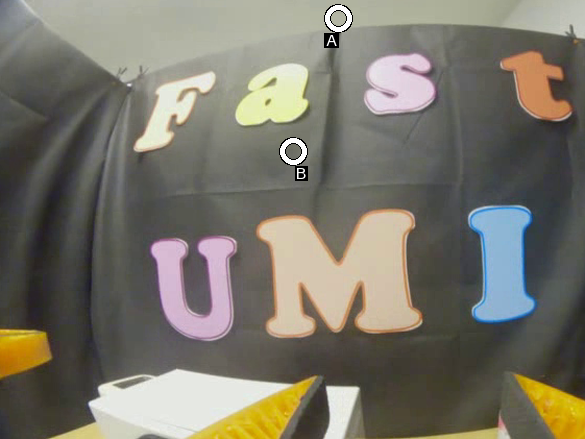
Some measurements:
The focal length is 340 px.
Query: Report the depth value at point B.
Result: approximately 871 mm
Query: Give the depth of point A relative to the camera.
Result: approximately 1875 mm
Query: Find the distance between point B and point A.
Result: approximately 1672 mm
